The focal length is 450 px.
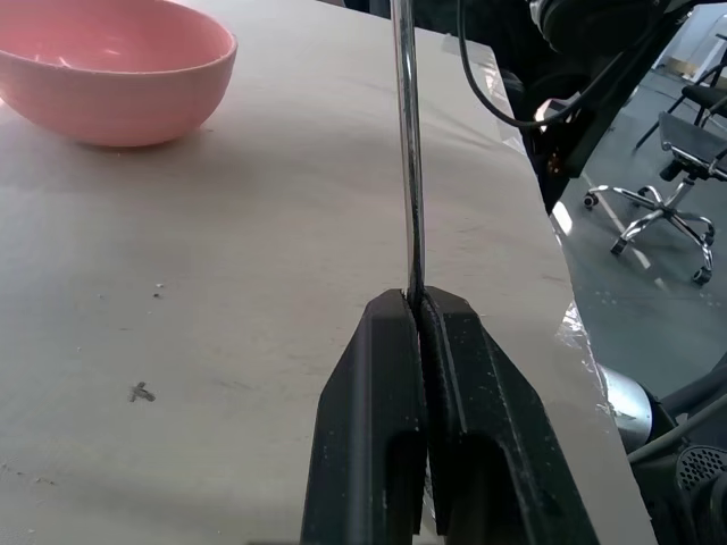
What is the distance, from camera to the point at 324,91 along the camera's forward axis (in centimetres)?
38.4

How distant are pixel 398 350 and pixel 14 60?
0.221 meters

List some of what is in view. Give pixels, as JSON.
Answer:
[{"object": "handle", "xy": [407, 170]}]

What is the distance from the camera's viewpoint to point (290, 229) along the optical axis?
235 millimetres

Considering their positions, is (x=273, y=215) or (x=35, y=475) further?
(x=273, y=215)

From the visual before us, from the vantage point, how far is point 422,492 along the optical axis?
0.064 metres

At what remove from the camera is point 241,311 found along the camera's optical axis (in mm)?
189

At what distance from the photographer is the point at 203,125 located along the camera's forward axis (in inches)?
11.61

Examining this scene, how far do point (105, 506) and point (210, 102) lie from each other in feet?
0.694

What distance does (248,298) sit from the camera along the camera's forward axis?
195 mm

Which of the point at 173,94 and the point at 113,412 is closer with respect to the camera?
the point at 113,412

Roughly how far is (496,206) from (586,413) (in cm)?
15.5

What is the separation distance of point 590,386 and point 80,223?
0.246 metres

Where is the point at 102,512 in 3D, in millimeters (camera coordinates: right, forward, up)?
(-75, 124, -68)

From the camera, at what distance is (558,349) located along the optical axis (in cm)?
22.1

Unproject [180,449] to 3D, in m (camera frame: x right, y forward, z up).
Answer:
(-0.061, 0.142, -0.057)

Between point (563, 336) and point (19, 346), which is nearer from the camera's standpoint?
point (19, 346)

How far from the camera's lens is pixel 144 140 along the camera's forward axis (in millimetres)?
239
